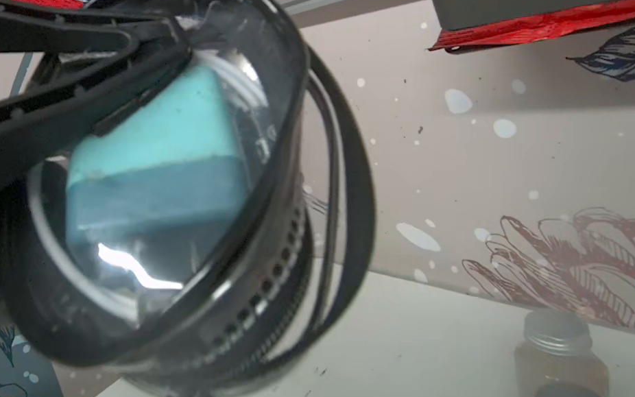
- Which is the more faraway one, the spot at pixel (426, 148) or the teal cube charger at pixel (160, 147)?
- The spot at pixel (426, 148)
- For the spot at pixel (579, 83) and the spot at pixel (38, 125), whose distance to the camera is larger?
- The spot at pixel (579, 83)
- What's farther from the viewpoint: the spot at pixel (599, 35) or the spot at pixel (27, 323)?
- The spot at pixel (599, 35)
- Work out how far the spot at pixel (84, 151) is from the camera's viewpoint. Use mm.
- Approx. 98 mm
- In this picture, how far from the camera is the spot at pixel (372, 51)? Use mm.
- Approx. 695 mm
